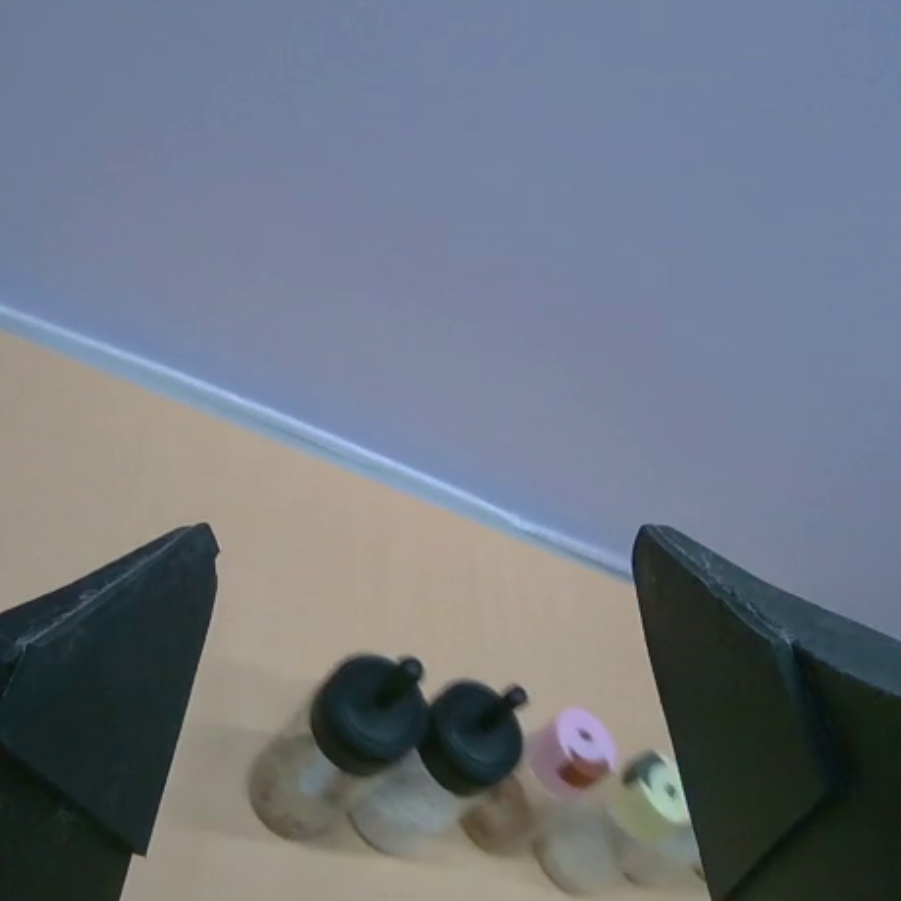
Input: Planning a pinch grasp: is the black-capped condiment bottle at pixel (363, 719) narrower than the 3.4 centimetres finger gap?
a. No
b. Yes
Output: a. No
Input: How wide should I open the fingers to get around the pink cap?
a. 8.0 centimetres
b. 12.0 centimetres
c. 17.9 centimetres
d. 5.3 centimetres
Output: d. 5.3 centimetres
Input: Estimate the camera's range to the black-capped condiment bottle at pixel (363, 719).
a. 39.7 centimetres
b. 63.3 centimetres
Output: a. 39.7 centimetres
